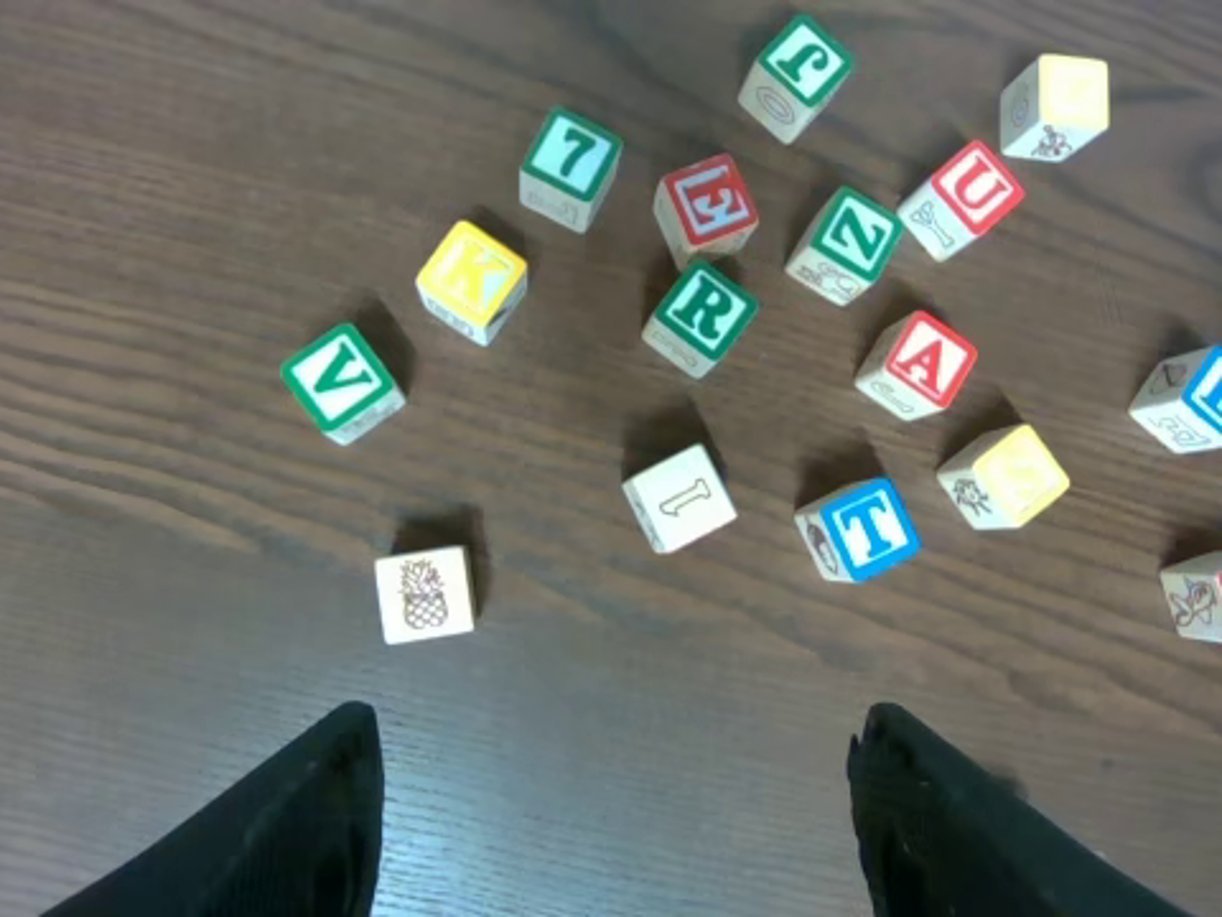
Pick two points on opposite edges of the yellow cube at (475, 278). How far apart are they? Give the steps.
Actual size ~ 3.4 cm
Endpoints: (446, 320), (501, 243)
Size in the image = sqrt((501 - 446)**2 + (320 - 243)**2) = 95 px
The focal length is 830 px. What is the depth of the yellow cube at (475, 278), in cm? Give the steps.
Depth = focal length * actual size / size in the image = 830 * 3.4 / 95 = 29.7 cm
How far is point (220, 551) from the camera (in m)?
0.31
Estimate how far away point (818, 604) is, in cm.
33.0
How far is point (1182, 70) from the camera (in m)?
0.38
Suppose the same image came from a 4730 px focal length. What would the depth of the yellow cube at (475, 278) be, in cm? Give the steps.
Depth = focal length * actual size / size in the image = 4730 * 3.4 / 95 = 169.3 cm
